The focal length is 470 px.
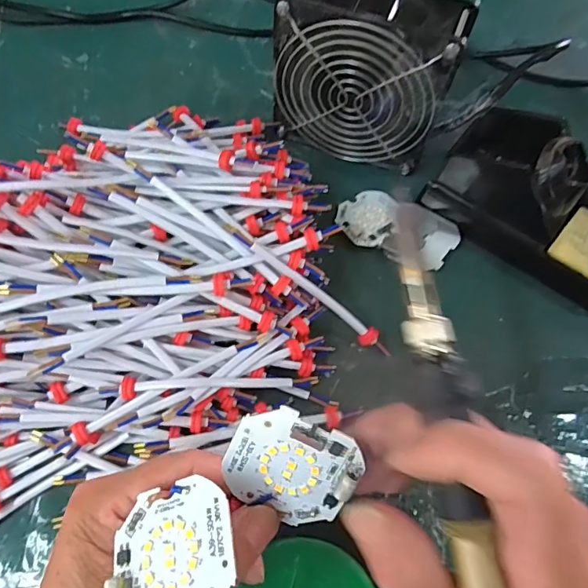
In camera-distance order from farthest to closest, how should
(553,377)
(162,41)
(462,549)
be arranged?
(162,41)
(553,377)
(462,549)

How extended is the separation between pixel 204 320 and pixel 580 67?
408mm

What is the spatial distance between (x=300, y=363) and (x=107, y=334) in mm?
119

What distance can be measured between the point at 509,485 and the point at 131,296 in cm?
21.4

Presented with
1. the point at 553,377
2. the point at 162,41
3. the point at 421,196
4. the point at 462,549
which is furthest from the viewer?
the point at 162,41

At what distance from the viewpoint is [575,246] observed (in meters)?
0.345

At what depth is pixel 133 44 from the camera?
1.441ft

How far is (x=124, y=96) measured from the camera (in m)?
0.414

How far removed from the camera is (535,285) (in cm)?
35.1

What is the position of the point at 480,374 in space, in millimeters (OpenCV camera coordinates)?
(123, 54, 323)

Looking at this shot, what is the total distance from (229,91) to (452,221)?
0.223m

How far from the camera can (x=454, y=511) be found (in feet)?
0.484

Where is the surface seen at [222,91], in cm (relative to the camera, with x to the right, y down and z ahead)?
(-6.4, -17.8, 41.8)

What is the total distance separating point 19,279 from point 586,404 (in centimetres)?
35.9

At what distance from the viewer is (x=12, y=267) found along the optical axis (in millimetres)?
253

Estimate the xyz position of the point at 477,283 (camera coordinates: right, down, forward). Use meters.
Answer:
(0.131, -0.007, 0.349)

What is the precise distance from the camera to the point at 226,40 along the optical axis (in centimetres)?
44.7

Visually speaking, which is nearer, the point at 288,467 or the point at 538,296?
the point at 288,467

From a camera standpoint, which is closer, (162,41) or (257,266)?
(257,266)

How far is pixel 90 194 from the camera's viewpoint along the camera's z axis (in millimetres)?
281

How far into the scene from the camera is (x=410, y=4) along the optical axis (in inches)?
11.80

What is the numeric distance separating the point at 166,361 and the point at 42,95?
29.1 cm

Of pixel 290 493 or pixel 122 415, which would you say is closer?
pixel 290 493
